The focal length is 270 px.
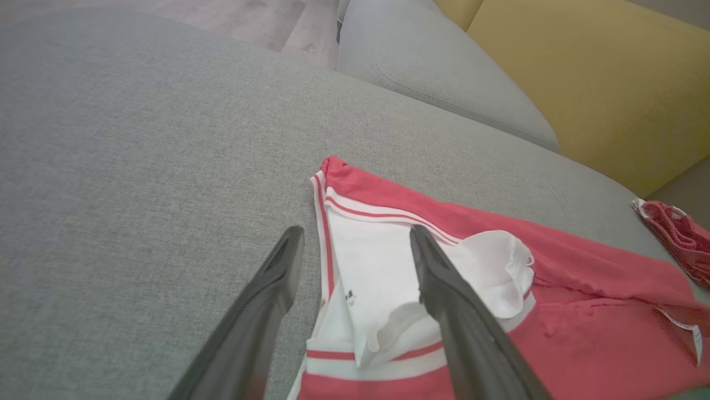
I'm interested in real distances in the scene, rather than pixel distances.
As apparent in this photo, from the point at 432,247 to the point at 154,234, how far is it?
151 millimetres

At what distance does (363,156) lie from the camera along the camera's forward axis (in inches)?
9.86

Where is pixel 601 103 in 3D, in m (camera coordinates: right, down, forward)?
(0.628, -0.276, 0.661)

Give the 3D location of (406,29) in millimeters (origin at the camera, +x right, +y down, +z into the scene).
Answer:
(147, -520, 760)

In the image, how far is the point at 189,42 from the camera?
301 mm

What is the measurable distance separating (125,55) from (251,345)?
1.046ft

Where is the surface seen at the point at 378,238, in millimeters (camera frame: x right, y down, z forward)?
(16, 18, 181)

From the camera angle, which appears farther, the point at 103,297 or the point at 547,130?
the point at 547,130

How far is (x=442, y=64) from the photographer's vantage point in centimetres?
64.2

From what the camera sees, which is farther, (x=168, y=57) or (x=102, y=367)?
(x=168, y=57)

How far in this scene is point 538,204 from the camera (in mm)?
303

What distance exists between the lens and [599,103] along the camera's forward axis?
66.6 centimetres

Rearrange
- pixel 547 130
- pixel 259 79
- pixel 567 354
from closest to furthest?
1. pixel 567 354
2. pixel 259 79
3. pixel 547 130

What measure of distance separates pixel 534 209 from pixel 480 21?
4.726ft

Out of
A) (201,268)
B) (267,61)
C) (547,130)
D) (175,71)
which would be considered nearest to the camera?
(201,268)

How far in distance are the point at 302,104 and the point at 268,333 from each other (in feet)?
0.830

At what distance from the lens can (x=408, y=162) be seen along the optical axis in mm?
267

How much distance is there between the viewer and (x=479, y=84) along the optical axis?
0.657m

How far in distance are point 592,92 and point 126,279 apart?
0.993 metres

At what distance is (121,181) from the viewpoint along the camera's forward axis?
0.529ft

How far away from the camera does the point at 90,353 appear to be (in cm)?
11.4

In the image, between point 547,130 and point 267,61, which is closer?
point 267,61

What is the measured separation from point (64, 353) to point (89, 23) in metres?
0.346
